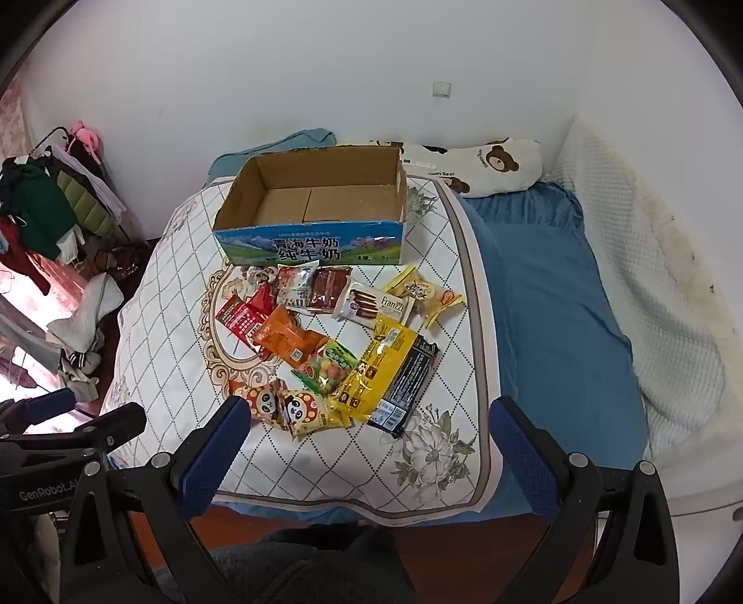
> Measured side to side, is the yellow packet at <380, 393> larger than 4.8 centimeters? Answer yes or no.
yes
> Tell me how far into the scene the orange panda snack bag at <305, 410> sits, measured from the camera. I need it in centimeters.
40.6 centimeters
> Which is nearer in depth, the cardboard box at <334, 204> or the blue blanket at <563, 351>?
the cardboard box
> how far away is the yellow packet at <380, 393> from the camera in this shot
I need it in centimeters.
40.6 centimeters
